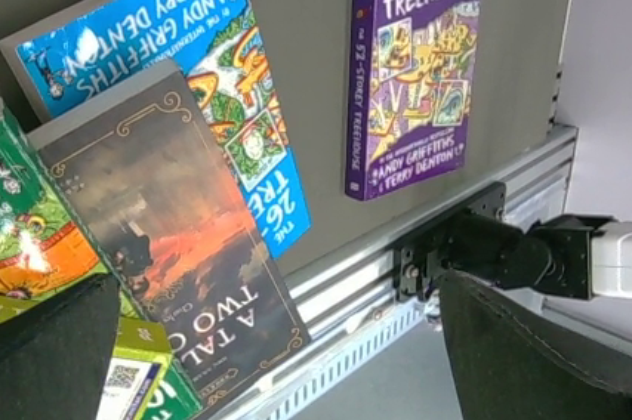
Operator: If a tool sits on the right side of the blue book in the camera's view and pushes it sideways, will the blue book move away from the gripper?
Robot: yes
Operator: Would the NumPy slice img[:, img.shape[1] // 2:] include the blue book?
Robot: no
